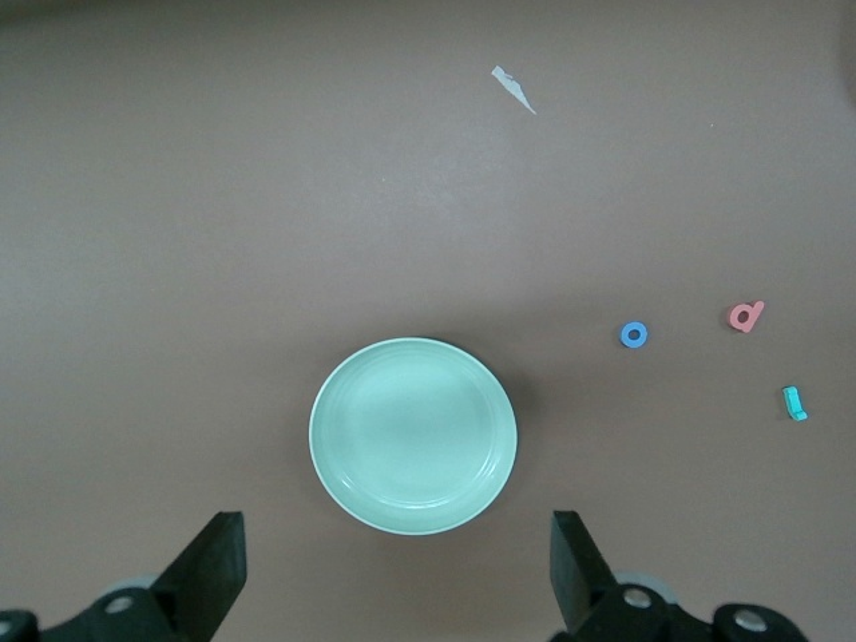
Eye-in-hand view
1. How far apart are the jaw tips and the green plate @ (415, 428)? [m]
0.350 m.
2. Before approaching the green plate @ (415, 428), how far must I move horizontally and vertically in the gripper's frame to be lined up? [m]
0.007 m left, then 0.069 m down.
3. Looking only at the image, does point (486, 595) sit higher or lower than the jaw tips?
Lower.
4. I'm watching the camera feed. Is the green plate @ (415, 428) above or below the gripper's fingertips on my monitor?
Above.
